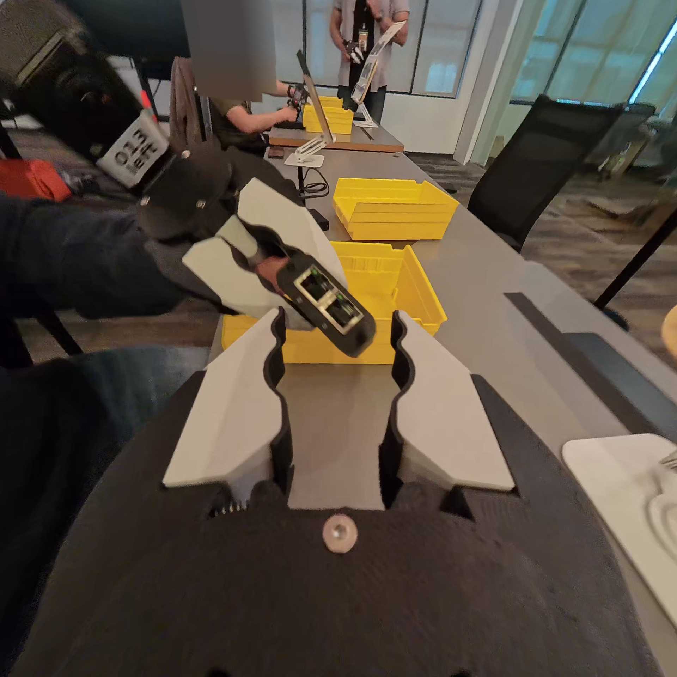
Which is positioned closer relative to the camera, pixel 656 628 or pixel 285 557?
pixel 285 557

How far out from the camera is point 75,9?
2307 mm

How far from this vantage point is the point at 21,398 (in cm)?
26.5

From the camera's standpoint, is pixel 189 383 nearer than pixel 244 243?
Yes

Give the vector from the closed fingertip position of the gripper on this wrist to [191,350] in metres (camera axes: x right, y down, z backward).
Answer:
(-0.238, 0.034, -0.308)

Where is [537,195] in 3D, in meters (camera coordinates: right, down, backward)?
(0.729, -0.522, -1.038)

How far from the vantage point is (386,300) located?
560 millimetres

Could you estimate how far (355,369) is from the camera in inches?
16.89

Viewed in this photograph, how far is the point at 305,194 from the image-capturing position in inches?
39.96

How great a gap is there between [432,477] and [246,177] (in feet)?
0.624

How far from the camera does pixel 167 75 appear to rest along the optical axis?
271.7cm

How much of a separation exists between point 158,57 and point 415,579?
4001 millimetres

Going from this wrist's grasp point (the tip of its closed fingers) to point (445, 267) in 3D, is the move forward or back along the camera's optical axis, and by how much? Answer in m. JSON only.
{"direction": "forward", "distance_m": 0.532}

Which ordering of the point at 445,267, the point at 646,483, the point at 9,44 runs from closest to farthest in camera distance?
the point at 9,44 → the point at 646,483 → the point at 445,267

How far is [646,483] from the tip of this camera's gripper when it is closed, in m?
0.442

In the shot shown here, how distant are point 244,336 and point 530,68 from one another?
19.927ft

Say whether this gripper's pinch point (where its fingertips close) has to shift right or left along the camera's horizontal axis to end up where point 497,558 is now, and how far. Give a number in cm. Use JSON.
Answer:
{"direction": "right", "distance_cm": 2.6}

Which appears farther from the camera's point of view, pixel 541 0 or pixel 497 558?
pixel 541 0

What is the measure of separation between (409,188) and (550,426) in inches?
30.47

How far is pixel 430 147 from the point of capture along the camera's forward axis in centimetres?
463.0

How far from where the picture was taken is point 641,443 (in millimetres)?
370

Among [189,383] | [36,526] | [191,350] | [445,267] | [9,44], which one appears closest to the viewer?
[189,383]

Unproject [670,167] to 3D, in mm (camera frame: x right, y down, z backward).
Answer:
(4801, -2470, -4107)

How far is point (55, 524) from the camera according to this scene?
0.794 ft

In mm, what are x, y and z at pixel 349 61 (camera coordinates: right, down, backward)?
(91, -2189, -2245)

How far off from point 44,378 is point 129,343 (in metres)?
1.181

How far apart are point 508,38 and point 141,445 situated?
5.611 m
